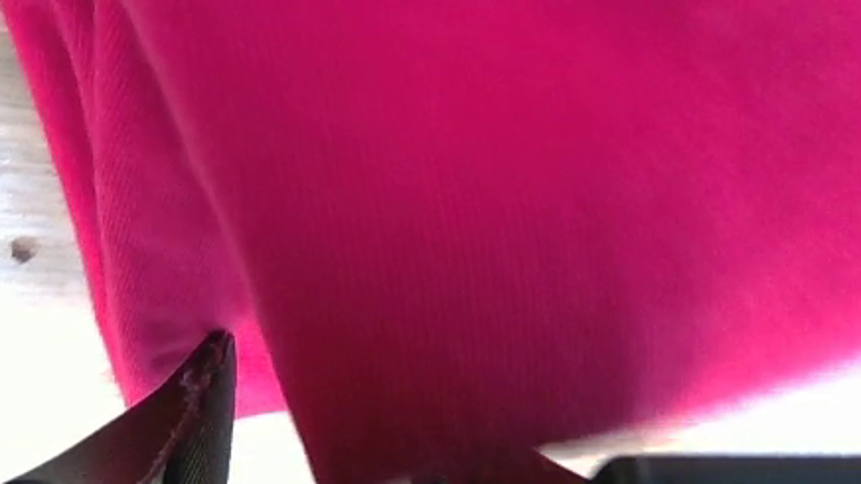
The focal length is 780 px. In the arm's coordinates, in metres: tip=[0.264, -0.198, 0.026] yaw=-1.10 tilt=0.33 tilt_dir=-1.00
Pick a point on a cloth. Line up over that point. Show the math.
Cloth: at (520, 99)
Where the gripper would land: (283, 295)
Offset right in the picture: about 0.029 m
Offset up in the picture: about 0.058 m
Picture right, in the arm's axes = (cos(yaw), sin(yaw)) = (cos(-1.10), sin(-1.10)) = (0.454, -0.891)
Picture up, in the arm's axes = (-sin(yaw), cos(yaw)) = (0.891, 0.454)
Move = offset right * picture right + offset up * picture up = 0.029 * (0.454, -0.891) + 0.058 * (0.891, 0.454) = (0.065, 0.000) m
New position = tip + move = (0.264, -0.198) + (0.065, 0.000) = (0.329, -0.198) m
Length of the move = sqrt(0.065^2 + 0.000^2) = 0.065 m
Lined up before moving (within 0.02 m)? 0.065 >= 0.02, so no
